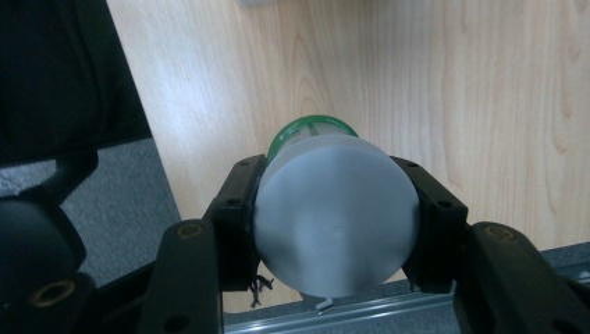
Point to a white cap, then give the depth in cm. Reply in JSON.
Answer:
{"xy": [334, 216], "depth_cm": 7.5}

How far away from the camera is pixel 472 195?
283mm

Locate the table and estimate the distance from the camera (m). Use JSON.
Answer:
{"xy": [487, 105], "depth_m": 0.254}

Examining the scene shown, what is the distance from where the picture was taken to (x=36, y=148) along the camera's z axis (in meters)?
0.28

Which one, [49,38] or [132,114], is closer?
[49,38]

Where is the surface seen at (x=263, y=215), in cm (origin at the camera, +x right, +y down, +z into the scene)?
(-0.8, 1.2, 7.8)

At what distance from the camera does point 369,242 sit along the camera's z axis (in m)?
0.08

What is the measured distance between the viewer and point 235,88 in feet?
0.76

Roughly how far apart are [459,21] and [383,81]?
71mm

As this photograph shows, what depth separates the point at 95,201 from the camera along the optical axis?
2.945 feet

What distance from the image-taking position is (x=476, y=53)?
0.783ft

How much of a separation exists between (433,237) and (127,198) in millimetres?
988

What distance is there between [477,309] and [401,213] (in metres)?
0.03

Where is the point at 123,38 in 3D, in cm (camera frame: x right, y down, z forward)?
(-12.1, -9.1, 21.2)

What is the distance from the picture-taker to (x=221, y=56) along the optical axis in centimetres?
22.2

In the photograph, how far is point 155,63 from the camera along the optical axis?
0.22 m

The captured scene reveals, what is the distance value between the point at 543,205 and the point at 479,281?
308 millimetres

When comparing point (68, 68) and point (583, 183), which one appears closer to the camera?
point (68, 68)

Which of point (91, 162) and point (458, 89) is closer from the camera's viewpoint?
point (458, 89)
